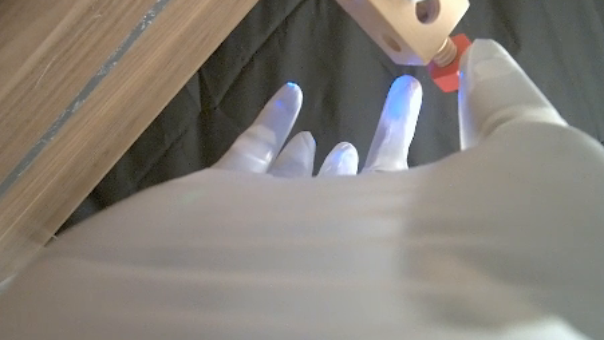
How far is the spot at [101, 63] from me, looking through this camera?
~30.6 cm.
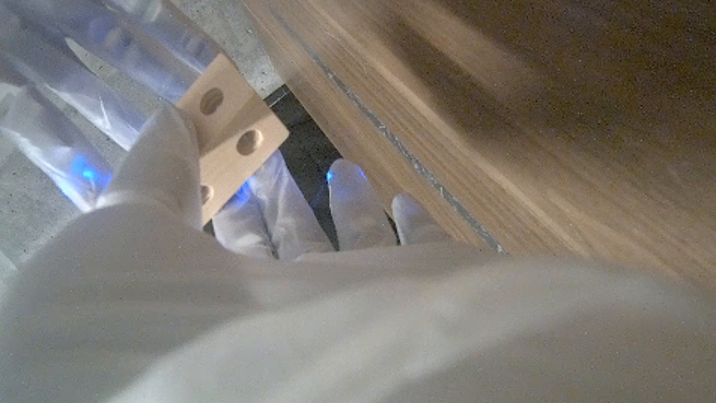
How far is the block near [226, 131] from me, looking through this camera?
~12.1 cm.
